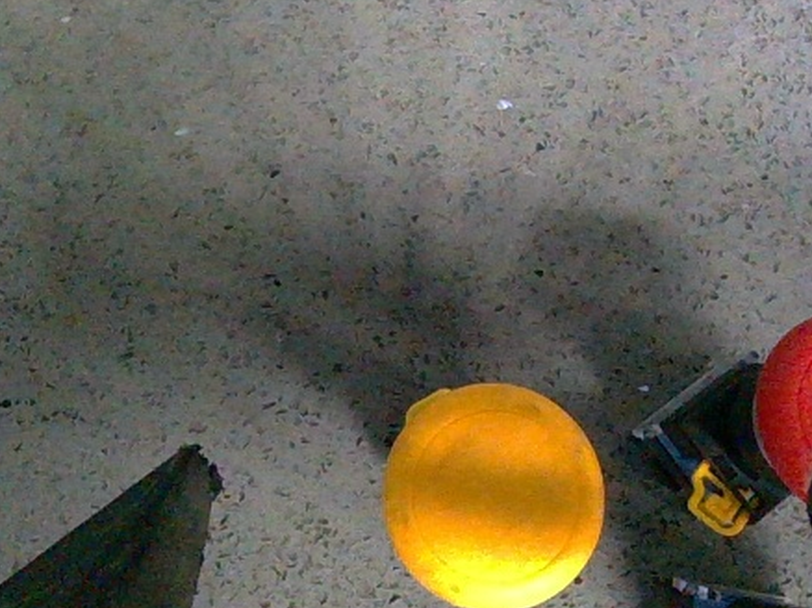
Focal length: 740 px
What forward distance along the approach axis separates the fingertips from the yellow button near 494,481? About 2 cm
